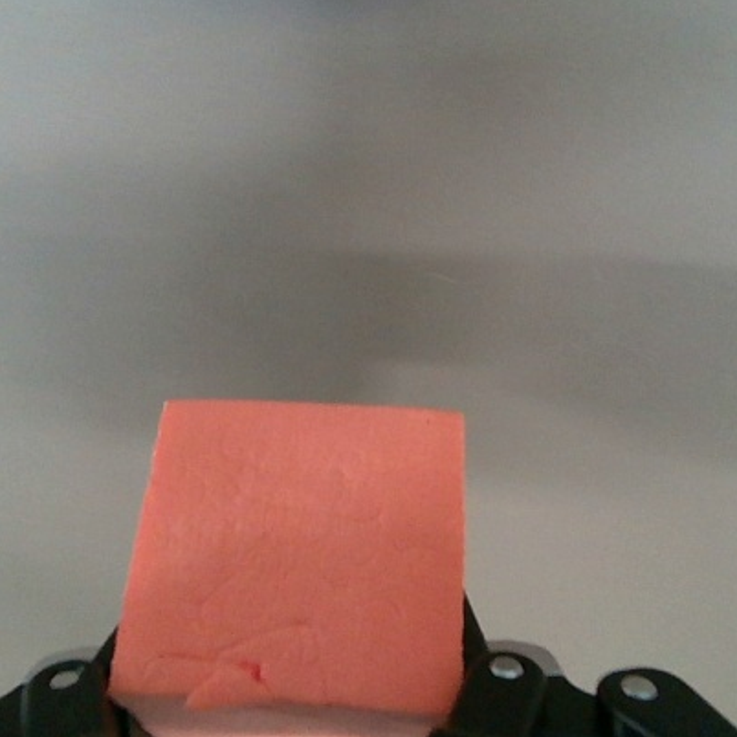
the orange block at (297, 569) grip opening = 2.6 in
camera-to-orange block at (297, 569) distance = 5.4 in
